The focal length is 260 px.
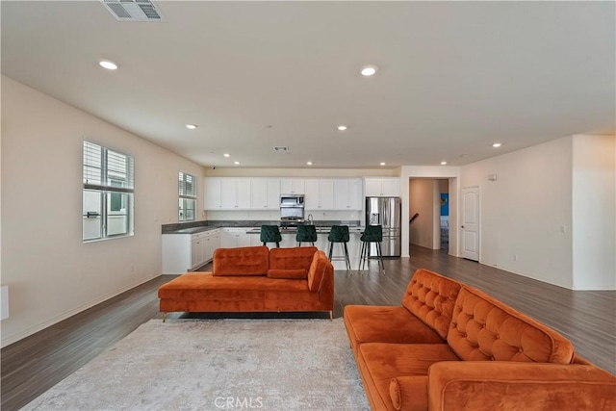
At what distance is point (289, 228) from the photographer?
20.3 ft

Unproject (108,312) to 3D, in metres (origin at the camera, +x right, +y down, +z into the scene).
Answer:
(-2.64, 1.41, 3.48)

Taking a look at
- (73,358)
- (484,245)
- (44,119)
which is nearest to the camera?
(73,358)

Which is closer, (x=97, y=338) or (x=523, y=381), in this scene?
(x=523, y=381)

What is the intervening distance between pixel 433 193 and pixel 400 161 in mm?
2968

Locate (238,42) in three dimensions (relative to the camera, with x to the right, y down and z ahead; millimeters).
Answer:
(-540, -1259, 2043)

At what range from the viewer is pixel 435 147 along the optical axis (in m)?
5.50

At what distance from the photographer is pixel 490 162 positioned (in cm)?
660

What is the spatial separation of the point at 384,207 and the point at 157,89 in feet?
20.9

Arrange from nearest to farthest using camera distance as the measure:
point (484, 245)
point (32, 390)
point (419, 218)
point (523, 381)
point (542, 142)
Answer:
point (523, 381) → point (32, 390) → point (542, 142) → point (484, 245) → point (419, 218)

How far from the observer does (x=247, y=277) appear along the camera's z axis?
12.0 feet

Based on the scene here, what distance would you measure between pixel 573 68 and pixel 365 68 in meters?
1.88

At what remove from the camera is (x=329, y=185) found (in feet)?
26.3

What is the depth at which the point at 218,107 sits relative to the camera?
3.33m

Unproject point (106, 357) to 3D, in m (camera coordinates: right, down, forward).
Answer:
(-1.86, 1.40, 2.43)

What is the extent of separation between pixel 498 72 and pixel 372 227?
3.70 m

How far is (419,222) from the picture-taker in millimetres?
10031

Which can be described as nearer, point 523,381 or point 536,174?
point 523,381

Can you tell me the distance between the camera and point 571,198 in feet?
15.2

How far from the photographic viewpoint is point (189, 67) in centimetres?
240

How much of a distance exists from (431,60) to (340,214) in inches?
245

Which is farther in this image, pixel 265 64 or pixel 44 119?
pixel 44 119

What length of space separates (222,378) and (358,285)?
3099 mm
